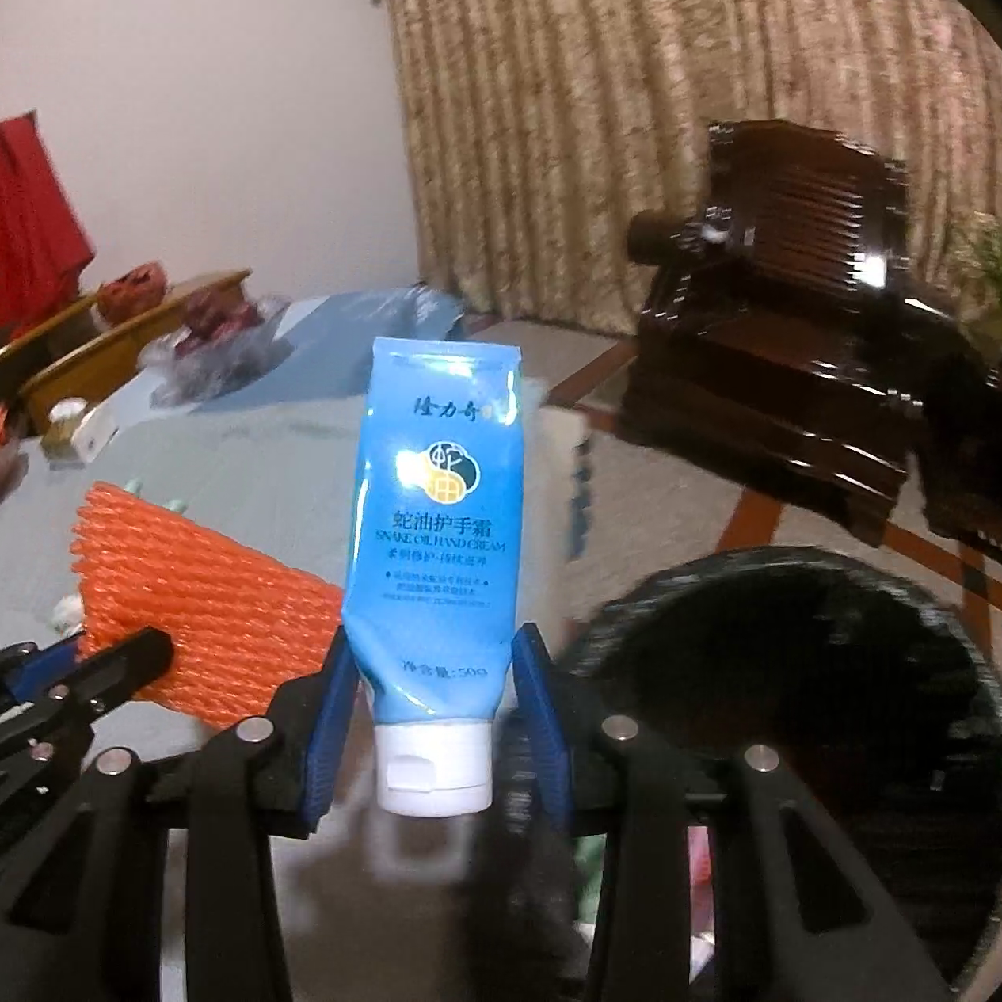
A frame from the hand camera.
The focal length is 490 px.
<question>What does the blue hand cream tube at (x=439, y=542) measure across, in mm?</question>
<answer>43 mm</answer>
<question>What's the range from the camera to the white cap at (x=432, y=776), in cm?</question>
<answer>10 cm</answer>
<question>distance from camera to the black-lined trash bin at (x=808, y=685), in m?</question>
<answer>0.25 m</answer>
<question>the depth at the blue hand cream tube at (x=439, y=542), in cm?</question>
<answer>12 cm</answer>
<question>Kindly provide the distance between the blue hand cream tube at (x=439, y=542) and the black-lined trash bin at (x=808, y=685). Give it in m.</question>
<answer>0.31 m</answer>
